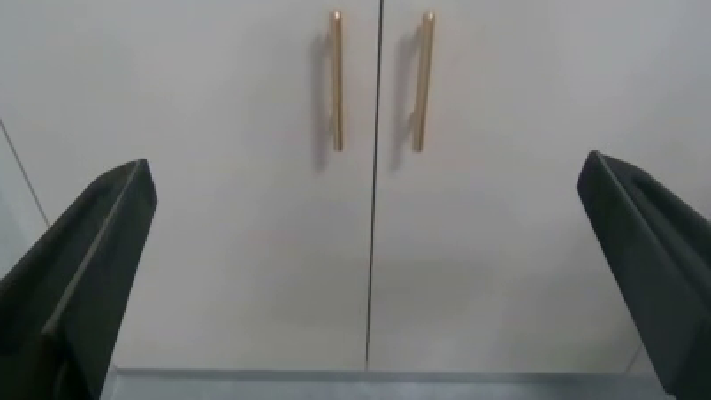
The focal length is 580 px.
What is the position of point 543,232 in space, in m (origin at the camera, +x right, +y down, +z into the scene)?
(0.226, 0.039, 0.706)

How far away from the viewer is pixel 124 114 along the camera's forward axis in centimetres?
58.4

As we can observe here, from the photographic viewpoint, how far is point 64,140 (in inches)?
23.85

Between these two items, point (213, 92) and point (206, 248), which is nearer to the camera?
point (213, 92)

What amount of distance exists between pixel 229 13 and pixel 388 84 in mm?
163

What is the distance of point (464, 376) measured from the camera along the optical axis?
1.01 metres

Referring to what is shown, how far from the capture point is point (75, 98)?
22.47 inches

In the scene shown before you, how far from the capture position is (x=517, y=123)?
59.6cm

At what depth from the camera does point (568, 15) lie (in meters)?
0.52

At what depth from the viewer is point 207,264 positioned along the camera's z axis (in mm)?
737

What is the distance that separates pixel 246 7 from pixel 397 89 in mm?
162

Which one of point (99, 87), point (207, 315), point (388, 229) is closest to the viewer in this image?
point (99, 87)

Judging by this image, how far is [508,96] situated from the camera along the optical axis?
1.885 ft

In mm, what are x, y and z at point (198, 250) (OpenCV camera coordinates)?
(-198, 63, 719)

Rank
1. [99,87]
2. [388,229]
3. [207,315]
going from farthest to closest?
[207,315]
[388,229]
[99,87]

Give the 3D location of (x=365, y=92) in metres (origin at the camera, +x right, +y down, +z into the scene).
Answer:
(0.009, -0.105, 0.570)

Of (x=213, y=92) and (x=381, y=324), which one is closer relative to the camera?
(x=213, y=92)

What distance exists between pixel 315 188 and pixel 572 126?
27.9 centimetres

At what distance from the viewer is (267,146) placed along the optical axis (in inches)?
24.11

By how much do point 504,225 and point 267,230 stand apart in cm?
28.4

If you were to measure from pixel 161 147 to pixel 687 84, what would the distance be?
20.92 inches

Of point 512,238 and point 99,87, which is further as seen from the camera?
point 512,238

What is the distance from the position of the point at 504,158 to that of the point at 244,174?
28.3cm
